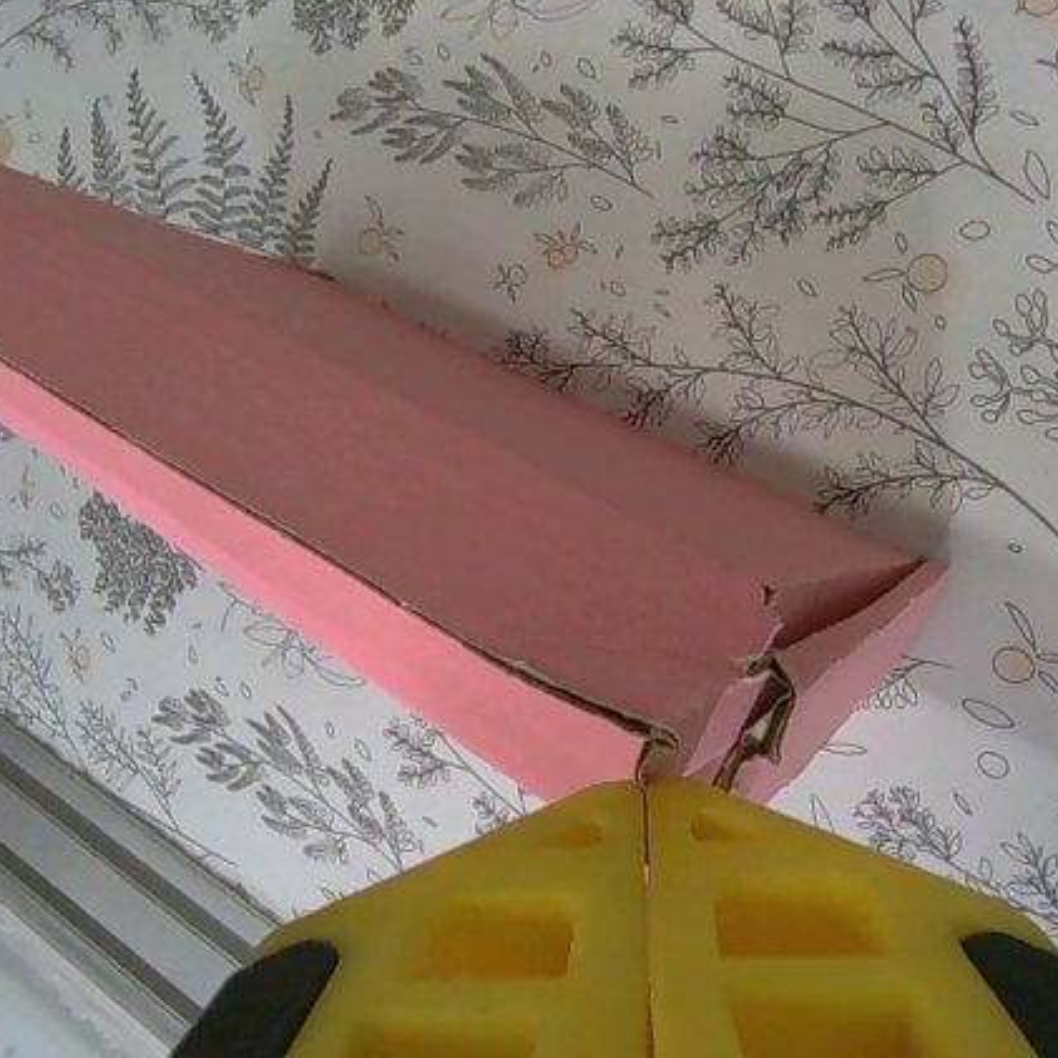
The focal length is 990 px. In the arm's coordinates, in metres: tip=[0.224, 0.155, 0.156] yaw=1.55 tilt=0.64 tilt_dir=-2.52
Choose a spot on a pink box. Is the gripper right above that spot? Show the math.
Pink box: at (601, 606)
Spot straight below the gripper: (749, 751)
Offset right in the picture ≈ -0.013 m
Offset up in the picture ≈ 0.019 m
Picture right, in the arm's axes = (cos(yaw), sin(yaw)) = (cos(1.55), sin(1.55)) = (0.021, 1.000)
Picture up, in the arm's axes = (-sin(yaw), cos(yaw)) = (-1.000, 0.021)
Move = offset right × picture right + offset up × picture up = -0.013 × (0.021, 1.000) + 0.019 × (-1.000, 0.021) = (-0.019, -0.013) m
Target = tip + move = (0.224, 0.155) + (-0.019, -0.013) = (0.205, 0.142) m
Distance to move = √((-0.019)² + (-0.013)²) = 0.023 m
Lined up (within 0.02 m)? 0.023 ≥ 0.02, so no
